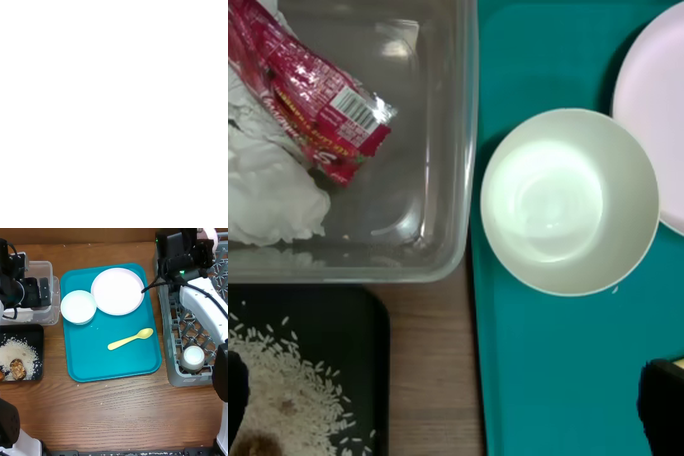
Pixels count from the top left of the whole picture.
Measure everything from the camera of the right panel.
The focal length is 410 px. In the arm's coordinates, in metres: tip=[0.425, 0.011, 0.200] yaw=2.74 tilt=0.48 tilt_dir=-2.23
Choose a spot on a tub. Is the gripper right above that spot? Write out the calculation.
Tub: at (406, 166)
Where the gripper would land: (405, 278)
Gap right in the image: about 0.001 m
Gap up in the image: about 0.081 m
Image right, in the arm's axes = (cos(yaw), sin(yaw)) = (cos(2.74), sin(2.74)) = (-0.920, 0.391)
Image up, in the arm's axes = (-sin(yaw), cos(yaw)) = (-0.391, -0.920)
Move = gap right * image right + gap up * image up = 0.001 * (-0.920, 0.391) + 0.081 * (-0.391, -0.920) = (-0.033, -0.074) m
Goal = tip + move = (0.425, 0.011) + (-0.033, -0.074) = (0.392, -0.063) m
Length of the move = sqrt((-0.033)^2 + (-0.074)^2) = 0.081 m
Lined up (within 0.02 m)? 0.081 >= 0.02, so no
